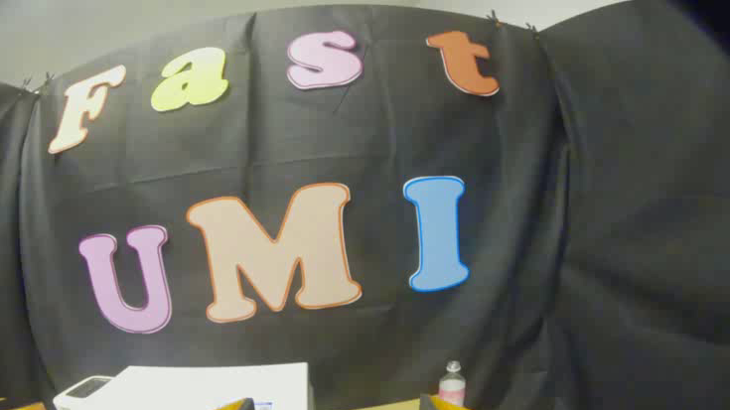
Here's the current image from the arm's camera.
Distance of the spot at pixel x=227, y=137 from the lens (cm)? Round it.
69 cm.
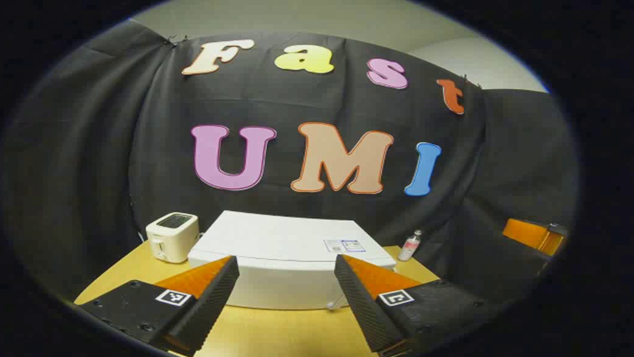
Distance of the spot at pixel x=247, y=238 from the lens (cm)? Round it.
38 cm.
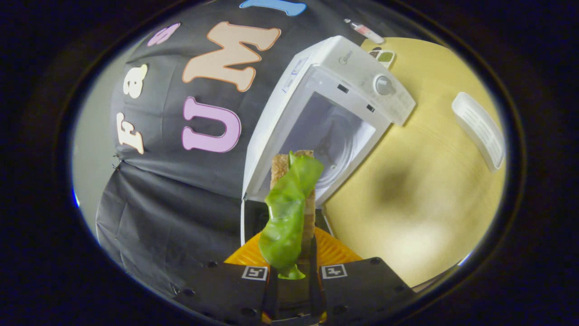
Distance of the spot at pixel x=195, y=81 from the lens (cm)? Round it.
39 cm.
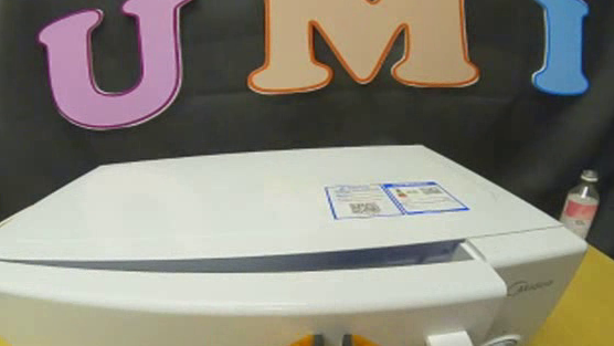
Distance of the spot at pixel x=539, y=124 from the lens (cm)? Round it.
49 cm.
